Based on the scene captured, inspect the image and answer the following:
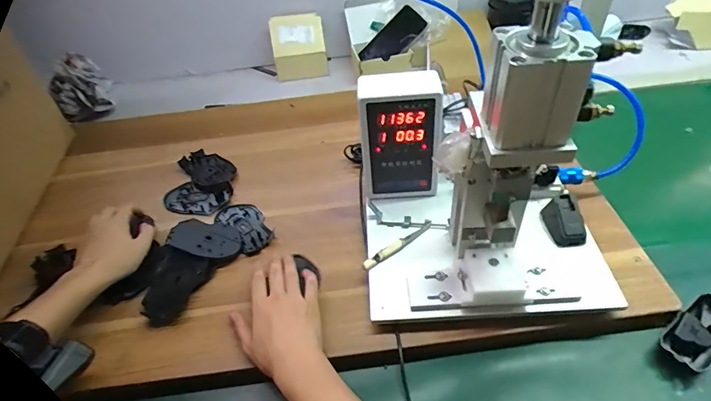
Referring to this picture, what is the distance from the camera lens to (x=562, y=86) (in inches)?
12.81

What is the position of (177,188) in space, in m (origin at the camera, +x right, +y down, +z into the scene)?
(-0.300, -0.021, 0.732)

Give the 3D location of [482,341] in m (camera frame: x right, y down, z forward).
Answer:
(0.155, 0.171, 0.529)

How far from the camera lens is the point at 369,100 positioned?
0.545 m

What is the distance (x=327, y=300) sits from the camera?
57.4cm

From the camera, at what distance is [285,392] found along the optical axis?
448 millimetres

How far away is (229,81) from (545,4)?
34.13 inches

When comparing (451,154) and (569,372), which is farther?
(569,372)

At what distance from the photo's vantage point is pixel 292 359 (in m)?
0.460

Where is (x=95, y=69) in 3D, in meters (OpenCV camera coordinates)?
(-0.538, -0.270, 0.901)

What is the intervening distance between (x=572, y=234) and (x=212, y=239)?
0.496 meters

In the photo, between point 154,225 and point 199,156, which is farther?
point 199,156

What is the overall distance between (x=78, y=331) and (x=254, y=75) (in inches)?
26.91

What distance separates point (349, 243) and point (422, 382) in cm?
21.0

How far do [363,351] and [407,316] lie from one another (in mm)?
68

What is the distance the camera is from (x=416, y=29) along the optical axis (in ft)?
3.229

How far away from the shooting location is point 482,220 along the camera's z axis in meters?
0.503

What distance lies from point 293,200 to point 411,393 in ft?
1.129

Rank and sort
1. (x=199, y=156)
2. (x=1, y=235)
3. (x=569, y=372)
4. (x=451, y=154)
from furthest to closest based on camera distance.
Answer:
(x=199, y=156) > (x=1, y=235) > (x=569, y=372) > (x=451, y=154)

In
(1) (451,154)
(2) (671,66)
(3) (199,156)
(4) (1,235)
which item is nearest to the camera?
(1) (451,154)

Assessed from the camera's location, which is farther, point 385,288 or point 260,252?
point 260,252

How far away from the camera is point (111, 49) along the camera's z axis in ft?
2.929

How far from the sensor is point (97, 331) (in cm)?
56.1
